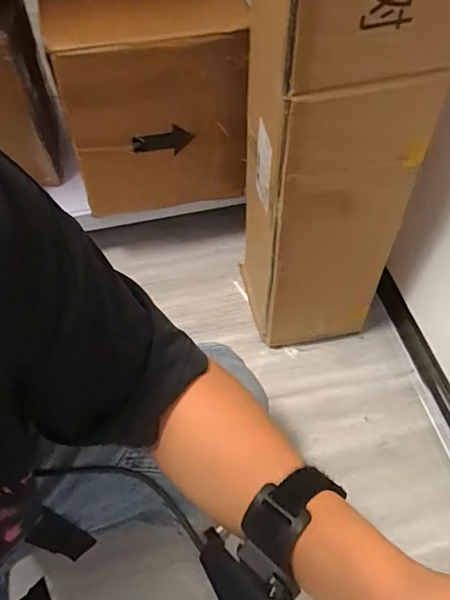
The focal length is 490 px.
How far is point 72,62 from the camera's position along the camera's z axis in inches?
27.42

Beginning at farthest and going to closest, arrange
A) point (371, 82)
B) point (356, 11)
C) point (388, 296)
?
1. point (388, 296)
2. point (371, 82)
3. point (356, 11)

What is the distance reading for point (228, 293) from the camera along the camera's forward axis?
103.6 centimetres

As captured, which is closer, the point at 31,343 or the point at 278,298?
the point at 31,343

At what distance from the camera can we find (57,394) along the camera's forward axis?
0.964ft

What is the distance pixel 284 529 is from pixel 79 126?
2.266 ft

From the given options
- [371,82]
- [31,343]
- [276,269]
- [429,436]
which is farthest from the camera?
[429,436]

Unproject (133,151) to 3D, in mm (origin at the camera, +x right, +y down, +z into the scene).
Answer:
(-154, -249, 821)

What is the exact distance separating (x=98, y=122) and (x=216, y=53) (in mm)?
210

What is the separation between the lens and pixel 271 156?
61.8 cm

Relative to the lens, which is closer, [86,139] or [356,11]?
[356,11]

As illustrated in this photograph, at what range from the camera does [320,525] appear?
0.852ft

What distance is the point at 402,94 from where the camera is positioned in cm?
53.6

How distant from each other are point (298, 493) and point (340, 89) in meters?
0.421

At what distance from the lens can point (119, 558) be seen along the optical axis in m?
0.764

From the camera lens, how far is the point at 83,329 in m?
0.288

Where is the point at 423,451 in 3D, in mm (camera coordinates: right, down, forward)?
(351, 268, 858)

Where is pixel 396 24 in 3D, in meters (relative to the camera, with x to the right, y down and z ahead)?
(0.165, -0.265, 0.471)

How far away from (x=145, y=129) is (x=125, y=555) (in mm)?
679

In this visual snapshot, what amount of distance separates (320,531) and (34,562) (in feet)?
2.128

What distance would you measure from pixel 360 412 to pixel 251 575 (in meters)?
0.664

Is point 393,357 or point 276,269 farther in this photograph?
point 393,357

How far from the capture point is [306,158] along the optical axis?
0.591 meters
